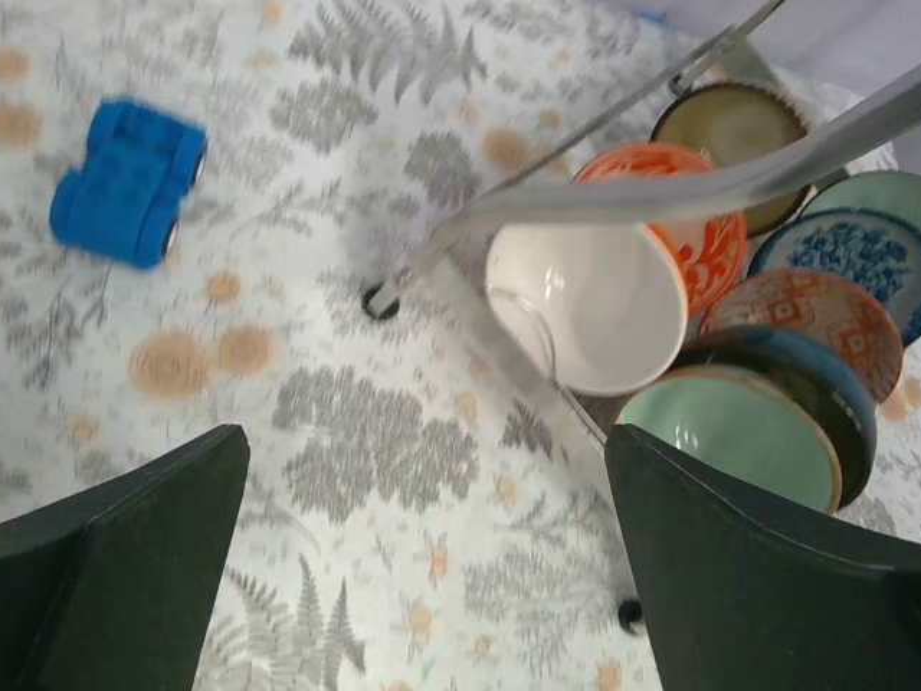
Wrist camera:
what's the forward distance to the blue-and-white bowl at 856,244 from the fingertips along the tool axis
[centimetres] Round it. That'd be 24 centimetres.
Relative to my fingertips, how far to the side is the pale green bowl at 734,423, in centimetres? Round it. Roughly 16 centimetres right.
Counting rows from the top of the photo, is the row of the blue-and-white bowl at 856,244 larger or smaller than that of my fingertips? The row number is smaller for the blue-and-white bowl at 856,244.
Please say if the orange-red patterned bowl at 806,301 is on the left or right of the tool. Right.
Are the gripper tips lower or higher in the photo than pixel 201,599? In the photo, the gripper tips appear higher than pixel 201,599.
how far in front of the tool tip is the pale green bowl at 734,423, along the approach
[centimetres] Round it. Roughly 11 centimetres.
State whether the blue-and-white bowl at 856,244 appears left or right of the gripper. It's right for the blue-and-white bowl at 856,244.
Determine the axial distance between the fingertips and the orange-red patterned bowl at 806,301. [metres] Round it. Around 0.17 metres to go.
